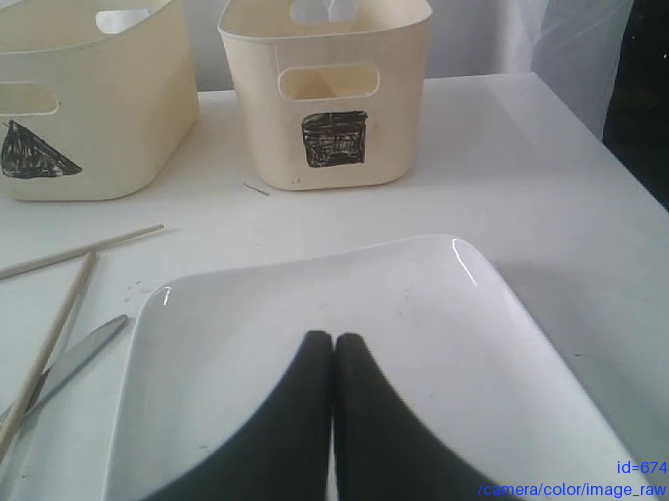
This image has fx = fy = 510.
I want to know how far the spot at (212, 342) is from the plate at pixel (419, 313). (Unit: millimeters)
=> 141 mm.
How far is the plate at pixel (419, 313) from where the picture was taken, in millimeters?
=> 353 mm.
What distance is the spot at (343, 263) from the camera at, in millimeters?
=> 395 mm.
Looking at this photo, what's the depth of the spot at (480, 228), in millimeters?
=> 432 mm.
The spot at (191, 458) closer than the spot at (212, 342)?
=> Yes.
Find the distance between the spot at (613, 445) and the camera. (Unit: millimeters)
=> 261 mm.
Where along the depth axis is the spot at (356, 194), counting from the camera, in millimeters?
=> 487 mm.
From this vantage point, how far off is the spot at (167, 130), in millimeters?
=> 553 mm.
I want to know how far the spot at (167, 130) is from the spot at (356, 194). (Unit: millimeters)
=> 222 mm.
